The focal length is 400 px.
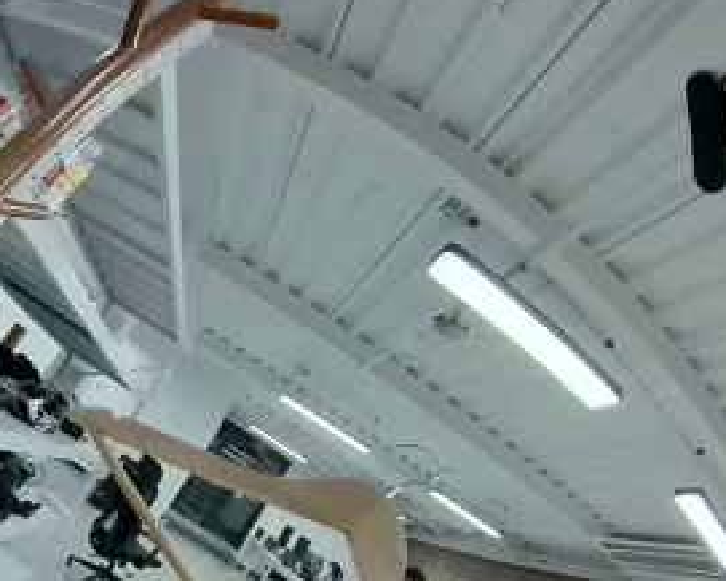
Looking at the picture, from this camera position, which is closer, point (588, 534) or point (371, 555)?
point (371, 555)

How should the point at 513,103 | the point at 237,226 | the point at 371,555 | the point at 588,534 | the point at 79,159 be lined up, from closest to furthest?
the point at 371,555 → the point at 79,159 → the point at 513,103 → the point at 237,226 → the point at 588,534

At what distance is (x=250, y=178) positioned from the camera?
2.553m

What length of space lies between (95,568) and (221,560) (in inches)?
92.35

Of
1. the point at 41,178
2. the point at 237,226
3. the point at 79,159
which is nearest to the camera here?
the point at 41,178

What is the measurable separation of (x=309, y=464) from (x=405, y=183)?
3.932 metres

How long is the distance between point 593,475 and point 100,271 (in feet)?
13.626

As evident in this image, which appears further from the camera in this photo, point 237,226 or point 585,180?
point 237,226

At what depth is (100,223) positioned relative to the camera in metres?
1.477

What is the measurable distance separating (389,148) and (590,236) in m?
0.966

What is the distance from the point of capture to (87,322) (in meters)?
0.946

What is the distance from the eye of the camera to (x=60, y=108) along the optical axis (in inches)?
11.99

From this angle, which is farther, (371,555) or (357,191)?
(357,191)

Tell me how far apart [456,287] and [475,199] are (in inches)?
16.18

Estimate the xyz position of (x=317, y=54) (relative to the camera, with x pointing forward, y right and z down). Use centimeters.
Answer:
(173.4, -14.8, -102.2)

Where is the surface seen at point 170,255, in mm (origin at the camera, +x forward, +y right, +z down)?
(1385, -684, -154)

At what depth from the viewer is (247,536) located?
4.224m

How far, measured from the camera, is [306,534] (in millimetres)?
4347

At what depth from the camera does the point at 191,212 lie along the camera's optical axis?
2.873 metres

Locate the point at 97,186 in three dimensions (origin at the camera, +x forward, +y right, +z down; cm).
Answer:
(124.7, -88.7, -41.8)

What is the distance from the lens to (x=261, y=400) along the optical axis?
15.745 feet

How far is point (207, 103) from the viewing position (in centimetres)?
218.2

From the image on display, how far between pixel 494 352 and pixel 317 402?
249.7 centimetres
